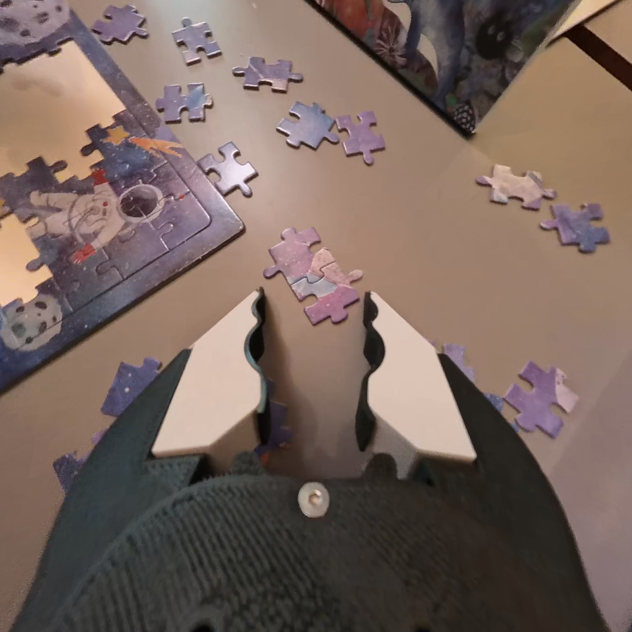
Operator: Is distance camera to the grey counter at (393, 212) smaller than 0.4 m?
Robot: Yes
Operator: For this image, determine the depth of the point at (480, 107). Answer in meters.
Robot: Its depth is about 0.166 m.
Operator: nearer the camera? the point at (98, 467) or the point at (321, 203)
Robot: the point at (98, 467)
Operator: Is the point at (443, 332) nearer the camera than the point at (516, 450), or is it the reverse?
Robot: I'd say the point at (516, 450).
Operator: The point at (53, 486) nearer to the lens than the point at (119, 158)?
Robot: Yes
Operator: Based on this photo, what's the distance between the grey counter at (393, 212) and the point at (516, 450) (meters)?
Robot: I get 0.144 m.
